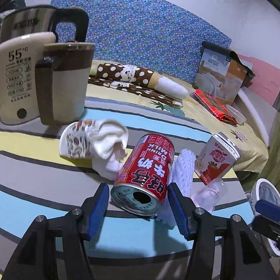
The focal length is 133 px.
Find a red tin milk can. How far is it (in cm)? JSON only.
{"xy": [144, 179], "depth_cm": 10.5}
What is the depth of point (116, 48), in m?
0.93
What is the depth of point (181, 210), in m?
0.08
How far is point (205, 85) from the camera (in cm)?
106.5
